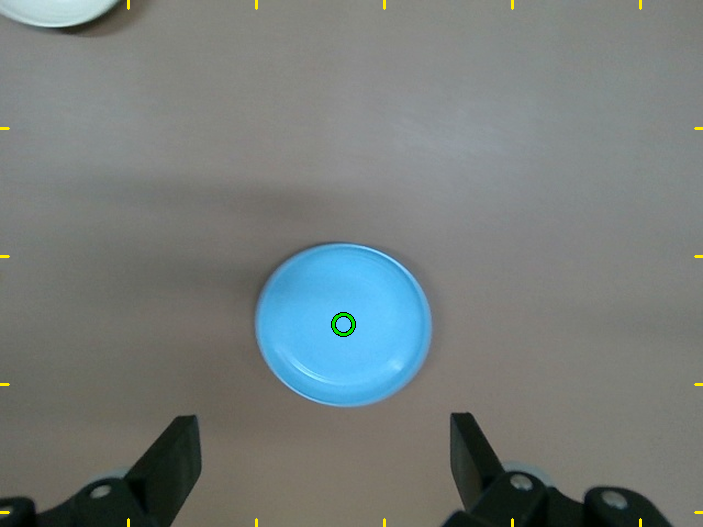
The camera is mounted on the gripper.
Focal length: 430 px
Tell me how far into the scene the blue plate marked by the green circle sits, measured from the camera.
Looks like 0.505 m.

